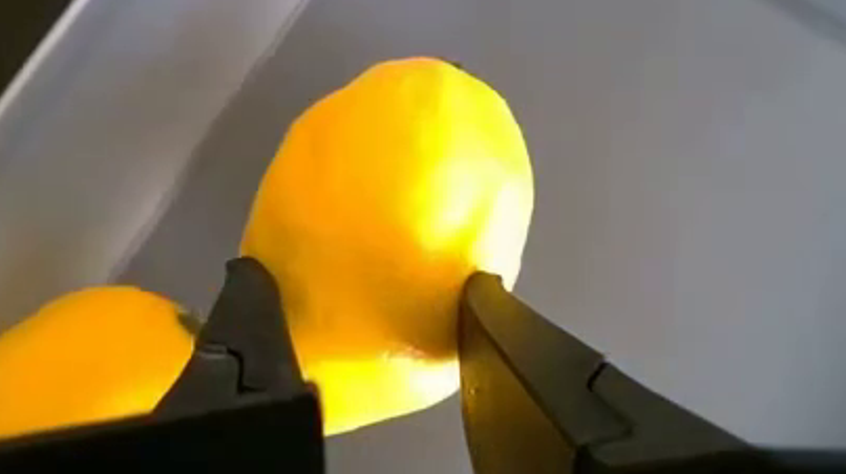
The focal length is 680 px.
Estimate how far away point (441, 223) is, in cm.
10.1
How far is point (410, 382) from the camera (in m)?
0.107
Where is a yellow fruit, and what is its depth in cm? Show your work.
Position in the image: (391, 210)
Edges: (336, 93), (457, 354)
Apparent size = sqrt((457 - 336)**2 + (354 - 93)**2) = 288 px
True size ~ 4.6 cm
Distance from the camera = focal length * true size / apparent size = 680 * 4.6 / 288 = 10.9 cm
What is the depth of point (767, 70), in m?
0.162
